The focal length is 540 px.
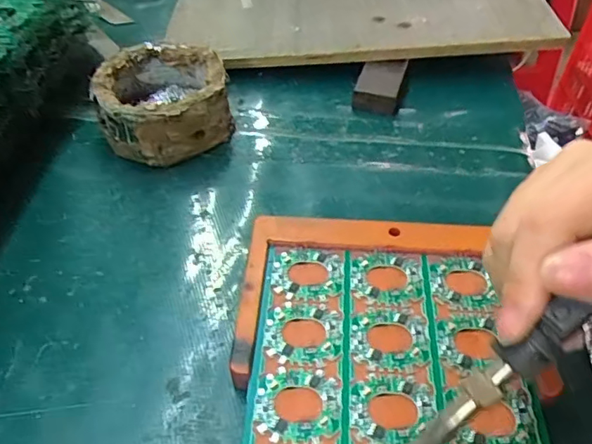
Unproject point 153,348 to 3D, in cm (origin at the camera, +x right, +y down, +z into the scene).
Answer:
(-6.7, 6.0, 25.3)

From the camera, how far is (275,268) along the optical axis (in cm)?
27.2

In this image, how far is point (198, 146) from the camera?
338 millimetres

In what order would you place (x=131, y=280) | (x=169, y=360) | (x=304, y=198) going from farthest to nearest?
(x=304, y=198) → (x=131, y=280) → (x=169, y=360)

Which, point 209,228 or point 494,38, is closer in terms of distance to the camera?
point 209,228

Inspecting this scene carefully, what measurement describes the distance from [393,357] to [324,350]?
0.100 feet

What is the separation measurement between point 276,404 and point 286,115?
8.33 inches

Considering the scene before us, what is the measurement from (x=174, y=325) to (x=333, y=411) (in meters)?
0.09

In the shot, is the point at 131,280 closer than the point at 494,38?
Yes

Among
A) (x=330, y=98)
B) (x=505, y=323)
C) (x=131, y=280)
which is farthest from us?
(x=330, y=98)

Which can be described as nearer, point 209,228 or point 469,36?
point 209,228

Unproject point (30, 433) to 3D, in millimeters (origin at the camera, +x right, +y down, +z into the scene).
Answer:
(-112, 90, 227)

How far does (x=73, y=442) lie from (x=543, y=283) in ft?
0.64

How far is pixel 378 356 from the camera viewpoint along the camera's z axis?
0.782 ft

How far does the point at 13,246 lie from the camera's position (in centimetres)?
29.1

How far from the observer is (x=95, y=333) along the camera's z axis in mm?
259

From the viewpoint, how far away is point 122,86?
364mm

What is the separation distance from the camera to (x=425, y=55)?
1.296 ft

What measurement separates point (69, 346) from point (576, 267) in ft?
0.71

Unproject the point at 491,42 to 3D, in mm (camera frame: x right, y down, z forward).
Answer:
(143, -131, 393)

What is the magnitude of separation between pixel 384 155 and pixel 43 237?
20.9cm

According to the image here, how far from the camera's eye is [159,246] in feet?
0.96

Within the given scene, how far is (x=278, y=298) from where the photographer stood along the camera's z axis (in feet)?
0.85
